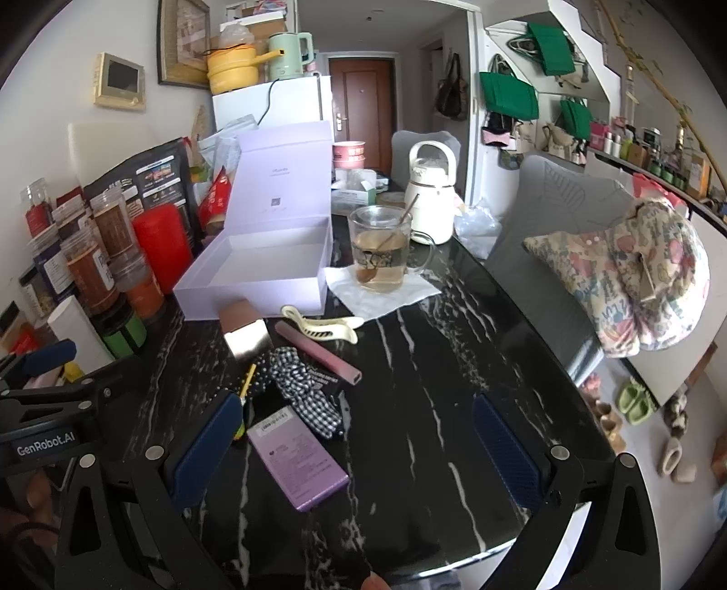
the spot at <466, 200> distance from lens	196.1 cm
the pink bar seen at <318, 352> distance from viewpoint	30.5 cm
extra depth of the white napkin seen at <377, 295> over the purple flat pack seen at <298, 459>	19.4 cm
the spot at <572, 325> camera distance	39.3 cm
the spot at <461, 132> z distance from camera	180.4 cm
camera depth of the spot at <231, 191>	53.1 cm
